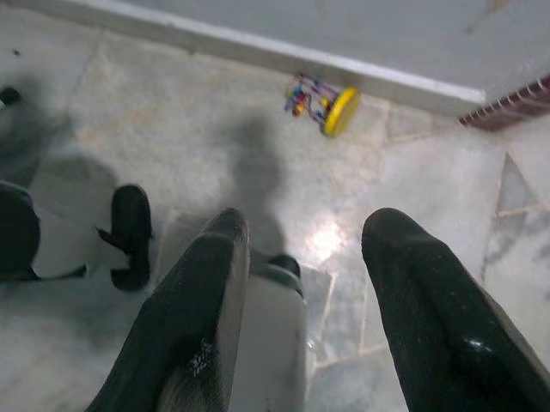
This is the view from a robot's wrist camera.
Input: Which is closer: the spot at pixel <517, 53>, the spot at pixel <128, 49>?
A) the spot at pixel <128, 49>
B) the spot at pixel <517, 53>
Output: B
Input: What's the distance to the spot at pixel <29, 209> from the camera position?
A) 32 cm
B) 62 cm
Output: A
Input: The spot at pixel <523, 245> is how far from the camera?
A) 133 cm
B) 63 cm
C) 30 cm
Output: B
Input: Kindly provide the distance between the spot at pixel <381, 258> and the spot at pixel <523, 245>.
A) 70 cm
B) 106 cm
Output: A
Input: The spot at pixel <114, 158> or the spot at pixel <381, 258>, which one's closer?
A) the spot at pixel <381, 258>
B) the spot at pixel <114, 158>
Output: A
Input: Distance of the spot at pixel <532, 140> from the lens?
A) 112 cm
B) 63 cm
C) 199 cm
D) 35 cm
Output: B
